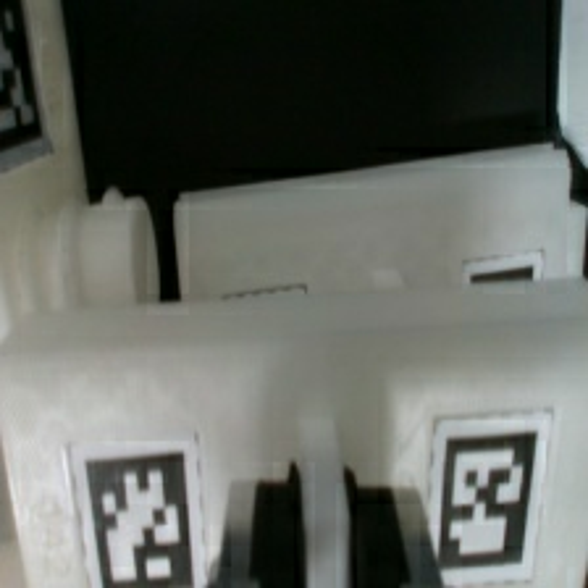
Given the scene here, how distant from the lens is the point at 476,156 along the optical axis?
0.427ft

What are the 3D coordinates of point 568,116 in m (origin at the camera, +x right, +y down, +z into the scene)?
(0.087, -0.031, 0.134)

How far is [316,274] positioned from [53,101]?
77mm

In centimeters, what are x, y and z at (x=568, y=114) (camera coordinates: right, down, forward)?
(8.7, -3.2, 13.3)

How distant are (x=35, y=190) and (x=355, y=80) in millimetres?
89

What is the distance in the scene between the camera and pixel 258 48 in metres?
0.125

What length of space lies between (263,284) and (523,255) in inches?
3.19

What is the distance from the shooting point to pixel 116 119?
4.99 inches

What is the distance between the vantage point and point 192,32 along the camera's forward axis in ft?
0.406

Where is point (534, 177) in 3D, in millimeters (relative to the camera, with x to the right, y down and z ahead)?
(71, -19, 126)

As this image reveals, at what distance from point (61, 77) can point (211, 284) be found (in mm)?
52

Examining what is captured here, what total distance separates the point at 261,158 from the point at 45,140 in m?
0.058

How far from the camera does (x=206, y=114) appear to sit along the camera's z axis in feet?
0.419

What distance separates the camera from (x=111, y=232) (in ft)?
0.318

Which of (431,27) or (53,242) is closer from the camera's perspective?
(53,242)

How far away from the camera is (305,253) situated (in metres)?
0.127

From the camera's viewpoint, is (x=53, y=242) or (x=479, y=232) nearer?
(x=53, y=242)

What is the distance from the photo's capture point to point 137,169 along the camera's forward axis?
0.425ft

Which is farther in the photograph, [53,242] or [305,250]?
[305,250]

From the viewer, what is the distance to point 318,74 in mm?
128

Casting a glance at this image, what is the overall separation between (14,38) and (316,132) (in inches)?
3.14
